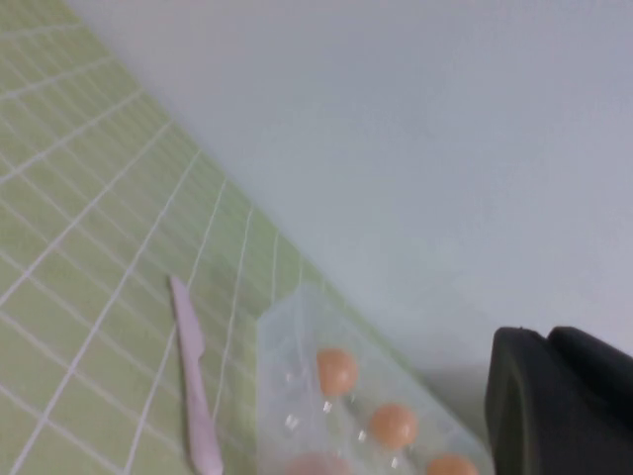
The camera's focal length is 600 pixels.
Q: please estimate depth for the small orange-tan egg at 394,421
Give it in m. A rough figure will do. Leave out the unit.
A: 0.55
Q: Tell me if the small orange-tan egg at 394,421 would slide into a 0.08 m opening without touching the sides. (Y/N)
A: Y
